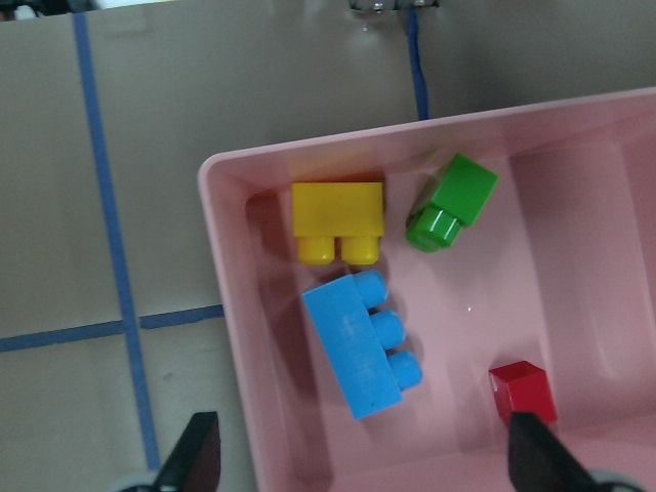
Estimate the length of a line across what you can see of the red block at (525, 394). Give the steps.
Real span ≈ 4.2 cm
Opposite edges: (495, 402), (550, 388)
Span in pixels = √((550 - 495)² + (402 - 388)²) = 57 px
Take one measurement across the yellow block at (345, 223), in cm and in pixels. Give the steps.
Real span ≈ 6.3 cm
Opposite edges: (293, 223), (383, 223)
Span in pixels = 383 - 293 = 90 px
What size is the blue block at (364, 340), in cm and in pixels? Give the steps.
Real span ≈ 9.3 cm
Opposite edges: (338, 279), (392, 404)
Span in pixels = √((392 - 338)² + (404 - 279)²) = 136 px
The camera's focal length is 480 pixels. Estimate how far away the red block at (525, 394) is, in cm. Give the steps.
Depth = focal length · real span / span in pixels = 480 · 4.2 / 57 = 35.4 cm
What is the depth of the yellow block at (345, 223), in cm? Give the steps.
Depth = focal length · real span / span in pixels = 480 · 6.3 / 90 = 33.6 cm
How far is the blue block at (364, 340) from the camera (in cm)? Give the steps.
Depth = focal length · real span / span in pixels = 480 · 9.3 / 136 = 32.8 cm
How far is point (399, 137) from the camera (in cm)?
27.1
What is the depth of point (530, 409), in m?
0.334
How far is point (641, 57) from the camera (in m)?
0.382
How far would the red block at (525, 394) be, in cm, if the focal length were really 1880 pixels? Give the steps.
Depth = focal length · real span / span in pixels = 1880 · 4.2 / 57 = 138.5 cm
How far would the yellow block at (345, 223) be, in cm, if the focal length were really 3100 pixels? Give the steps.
Depth = focal length · real span / span in pixels = 3100 · 6.3 / 90 = 217.0 cm
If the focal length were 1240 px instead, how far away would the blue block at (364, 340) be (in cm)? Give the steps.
Depth = focal length · real span / span in pixels = 1240 · 9.3 / 136 = 84.8 cm
